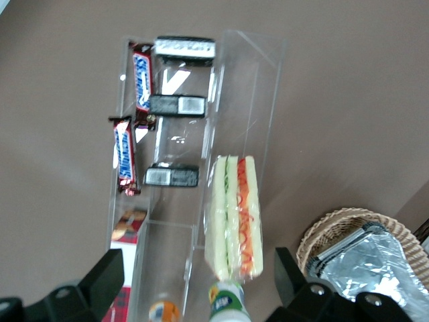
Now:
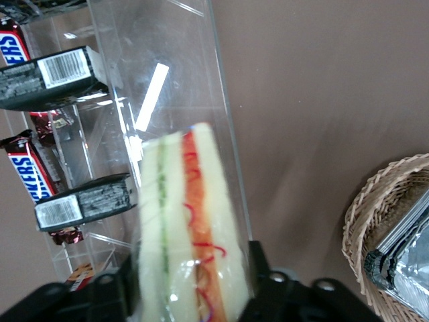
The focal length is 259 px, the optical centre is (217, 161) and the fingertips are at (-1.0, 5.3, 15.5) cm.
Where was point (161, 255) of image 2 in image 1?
[225, 214]
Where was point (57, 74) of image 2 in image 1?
[187, 107]
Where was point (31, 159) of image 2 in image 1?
[127, 135]
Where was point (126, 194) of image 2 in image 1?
[197, 179]
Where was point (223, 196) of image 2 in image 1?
[256, 195]
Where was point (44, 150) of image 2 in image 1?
[134, 131]
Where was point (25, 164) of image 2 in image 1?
[122, 137]
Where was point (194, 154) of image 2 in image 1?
[244, 171]
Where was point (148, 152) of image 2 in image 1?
[220, 163]
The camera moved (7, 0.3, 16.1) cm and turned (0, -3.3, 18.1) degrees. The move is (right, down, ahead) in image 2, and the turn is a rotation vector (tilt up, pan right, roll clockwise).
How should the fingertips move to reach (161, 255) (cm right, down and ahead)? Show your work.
Match in image 1: (225, 214)
Lens distortion: small
Without the rotation = (225, 214) rotated by (0, 3.3, -18.1) degrees = (256, 207)
Parallax in x = 256 - 161 = 95 px
Pixels from centre = 256 - 217 = 39 px
Depth = (focal length * move right - pixels from centre * move ahead) / parallax = (259 * 7 - 39 * 16.1) / 95 = (1813 - 627.9) / 95 = 1185.1 / 95 = 12.5 cm
Right of the camera = (x - centre x) * depth / focal length = (161 - 217) * 12.5 / 259 = -2.7 cm
Down from the camera = (y - centre y) * depth / focal length = (255 - 161) * 12.5 / 259 = 4.5 cm
Offset = (right, down, depth) - fingertips = (-2.7, 4.5, 12.5) - (-1.0, 5.3, 15.5) = (-1.7, -0.8, -3.0) cm
If I closed now, would that point be between the fingertips? maybe
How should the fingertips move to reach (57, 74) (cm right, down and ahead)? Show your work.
Match in image 1: (187, 107)
Lens distortion: small
Without the rotation = (187, 107) rotated by (0, 3.3, -18.1) degrees = (187, 117)
Parallax in x = 187 - 57 = 130 px
Pixels from centre = 187 - 217 = -30 px
Depth = (focal length * move right - pixels from centre * move ahead) / parallax = (259 * 7 - (-30) * 16.1) / 130 = (1813 - (-483)) / 130 = 2296 / 130 = 17.7 cm
Right of the camera ≈ -11.1 cm
Down from the camera ≈ -6.0 cm
Offset = (right, down, depth) - fingertips = (-11.1, -6.0, 17.7) - (-1.0, 5.3, 15.5) = (-10.1, -11.3, 2.2) cm
If I closed now, would that point be between the fingertips? no
